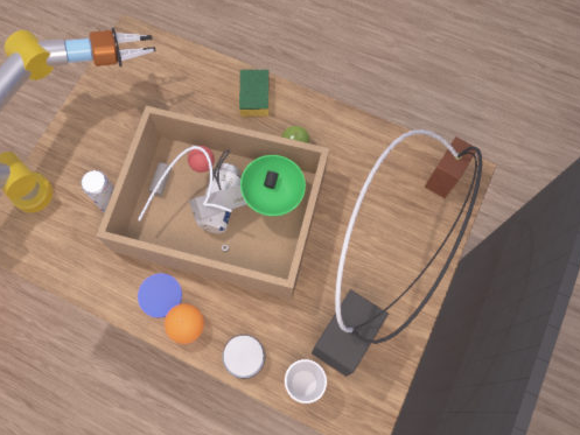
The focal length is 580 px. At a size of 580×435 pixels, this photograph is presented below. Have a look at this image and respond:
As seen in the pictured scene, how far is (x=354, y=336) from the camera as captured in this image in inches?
41.30

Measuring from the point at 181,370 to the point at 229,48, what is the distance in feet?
4.211

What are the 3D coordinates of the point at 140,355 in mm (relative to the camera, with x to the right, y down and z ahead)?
(-513, 472, 1969)

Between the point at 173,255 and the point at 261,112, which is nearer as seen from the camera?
the point at 173,255

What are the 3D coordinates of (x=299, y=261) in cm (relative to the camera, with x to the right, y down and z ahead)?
(1.7, 8.5, 111.3)

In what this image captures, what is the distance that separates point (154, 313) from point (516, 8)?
2.027 meters

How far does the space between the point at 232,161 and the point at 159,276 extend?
1.002 ft

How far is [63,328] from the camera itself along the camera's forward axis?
1.994 metres

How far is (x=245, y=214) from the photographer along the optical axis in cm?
126.5

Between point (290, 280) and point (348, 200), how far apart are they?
0.891 ft

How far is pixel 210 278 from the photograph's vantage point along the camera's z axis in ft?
4.009

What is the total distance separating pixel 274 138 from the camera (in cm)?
119.5

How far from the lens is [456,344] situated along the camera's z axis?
1.485m

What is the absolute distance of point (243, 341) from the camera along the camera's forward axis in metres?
1.148

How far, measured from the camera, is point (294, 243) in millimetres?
1246
